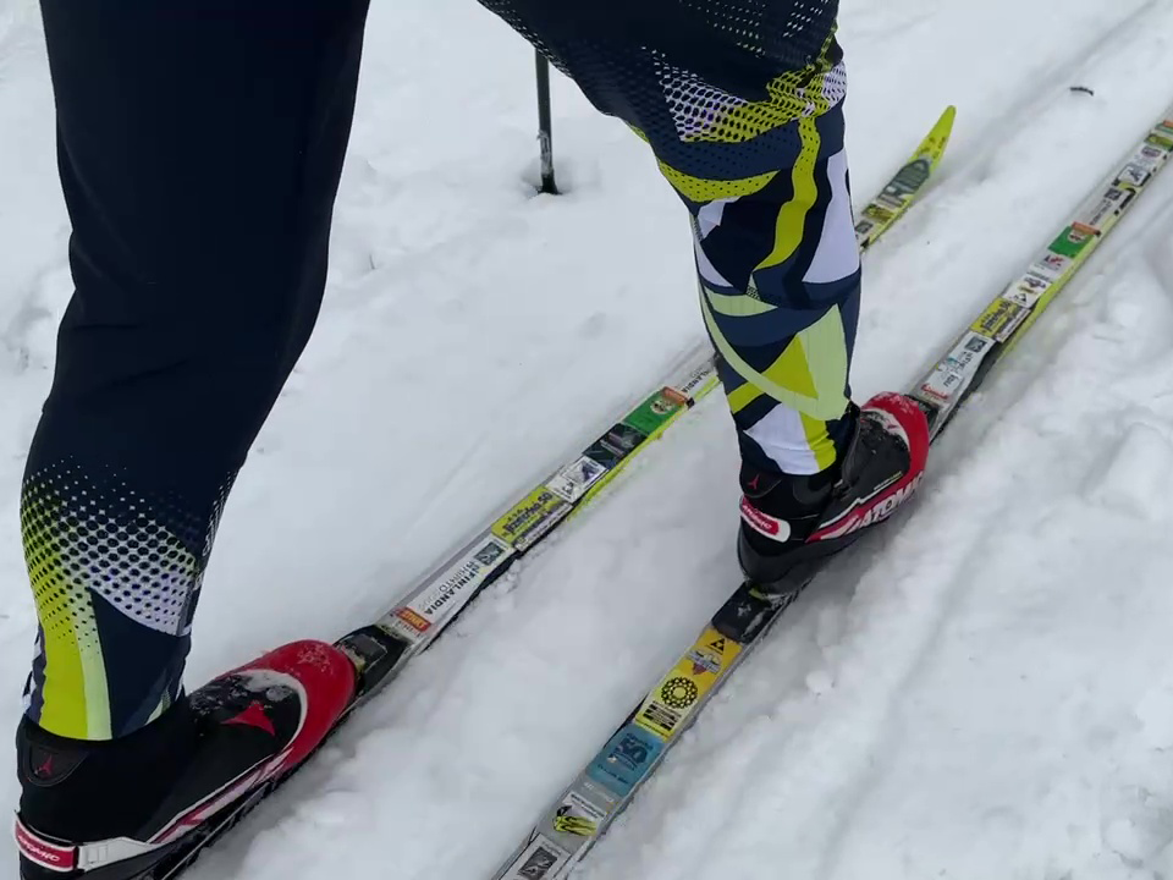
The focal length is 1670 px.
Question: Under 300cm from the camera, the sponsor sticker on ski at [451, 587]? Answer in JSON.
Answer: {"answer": true}

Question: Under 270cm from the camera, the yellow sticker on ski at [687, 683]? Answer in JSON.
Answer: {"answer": true}

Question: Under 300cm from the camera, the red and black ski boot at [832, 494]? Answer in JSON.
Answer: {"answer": true}

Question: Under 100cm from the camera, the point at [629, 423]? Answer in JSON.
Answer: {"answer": false}

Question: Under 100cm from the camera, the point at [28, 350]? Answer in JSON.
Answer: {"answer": false}

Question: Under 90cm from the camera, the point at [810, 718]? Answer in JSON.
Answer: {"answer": false}

